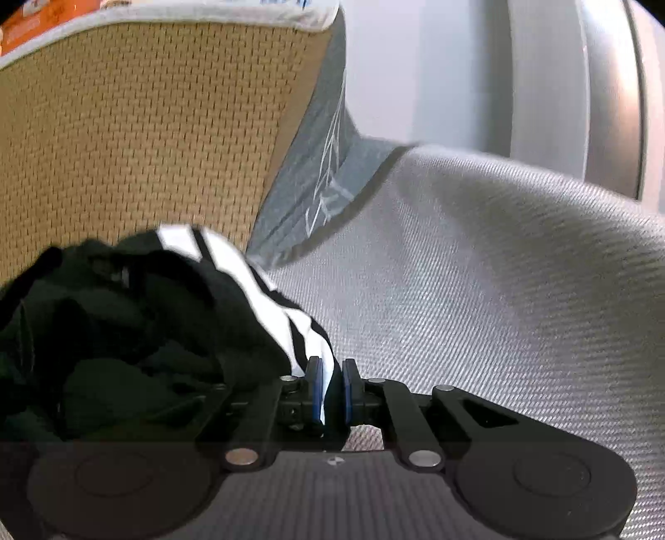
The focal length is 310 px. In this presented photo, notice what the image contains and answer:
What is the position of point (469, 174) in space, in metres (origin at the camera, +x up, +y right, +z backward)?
(0.100, 0.121, -0.236)

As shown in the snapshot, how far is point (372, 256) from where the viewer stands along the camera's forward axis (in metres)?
0.307

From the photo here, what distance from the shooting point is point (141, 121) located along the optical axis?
12.58 inches

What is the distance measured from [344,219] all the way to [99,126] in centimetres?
36.8

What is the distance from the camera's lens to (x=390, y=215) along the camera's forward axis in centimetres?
31.5

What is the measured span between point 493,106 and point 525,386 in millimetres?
755

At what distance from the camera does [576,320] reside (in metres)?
0.140

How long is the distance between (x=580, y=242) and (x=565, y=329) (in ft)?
0.173

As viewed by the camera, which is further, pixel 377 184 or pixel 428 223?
pixel 377 184

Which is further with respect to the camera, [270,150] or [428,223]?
[270,150]

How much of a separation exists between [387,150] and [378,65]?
317 millimetres

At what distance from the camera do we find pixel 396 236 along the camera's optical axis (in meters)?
0.297

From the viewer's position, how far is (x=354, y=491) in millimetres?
46

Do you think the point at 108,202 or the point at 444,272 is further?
the point at 108,202

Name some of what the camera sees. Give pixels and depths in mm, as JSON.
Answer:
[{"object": "grey patterned fabric", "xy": [429, 277], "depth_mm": 247}, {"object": "grey cloth", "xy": [477, 290], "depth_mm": 209}, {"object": "white wall", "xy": [461, 74], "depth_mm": 563}]

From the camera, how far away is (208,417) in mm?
68

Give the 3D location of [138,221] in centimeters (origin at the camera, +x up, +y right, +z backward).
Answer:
(9.0, -24.7, -34.7)

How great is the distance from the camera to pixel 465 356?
191mm
